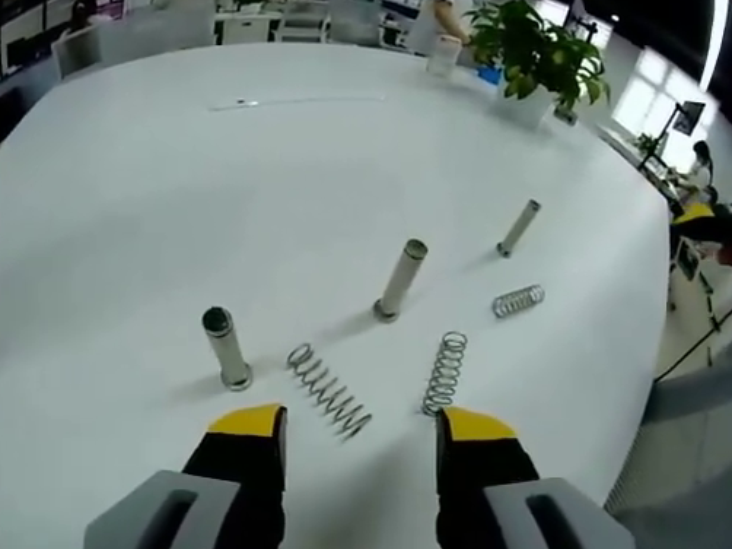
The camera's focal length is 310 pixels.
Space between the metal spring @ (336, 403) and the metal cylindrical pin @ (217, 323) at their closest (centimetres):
2.0
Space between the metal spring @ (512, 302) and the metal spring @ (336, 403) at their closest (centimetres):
12.0
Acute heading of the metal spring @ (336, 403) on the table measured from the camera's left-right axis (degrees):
50
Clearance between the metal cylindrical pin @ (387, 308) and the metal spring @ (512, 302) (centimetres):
7.6
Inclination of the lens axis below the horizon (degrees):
48
